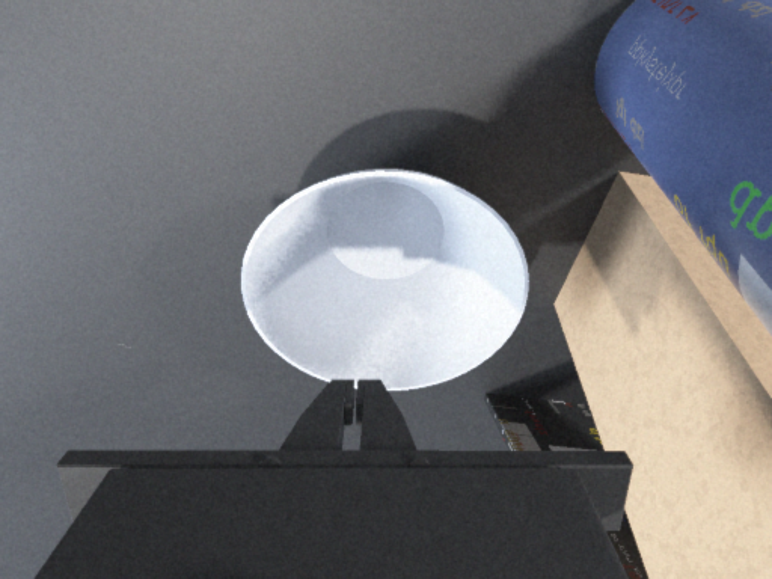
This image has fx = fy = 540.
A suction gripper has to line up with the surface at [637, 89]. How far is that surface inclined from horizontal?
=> 90°
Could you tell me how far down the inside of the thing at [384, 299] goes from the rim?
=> 4.2 cm
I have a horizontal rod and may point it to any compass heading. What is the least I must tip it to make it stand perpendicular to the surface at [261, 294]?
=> 26°
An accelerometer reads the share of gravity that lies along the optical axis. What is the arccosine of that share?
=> 40°
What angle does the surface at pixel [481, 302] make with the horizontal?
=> 59°
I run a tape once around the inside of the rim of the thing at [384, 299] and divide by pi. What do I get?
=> 10.0 cm
